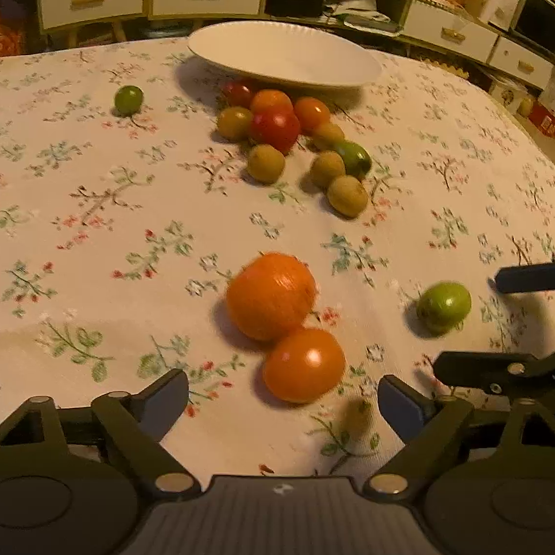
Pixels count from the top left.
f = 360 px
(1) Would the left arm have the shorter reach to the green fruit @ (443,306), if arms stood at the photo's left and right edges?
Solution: No
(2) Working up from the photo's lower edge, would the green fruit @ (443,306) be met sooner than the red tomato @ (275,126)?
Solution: Yes
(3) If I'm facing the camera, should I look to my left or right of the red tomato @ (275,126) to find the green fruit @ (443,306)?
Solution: Left
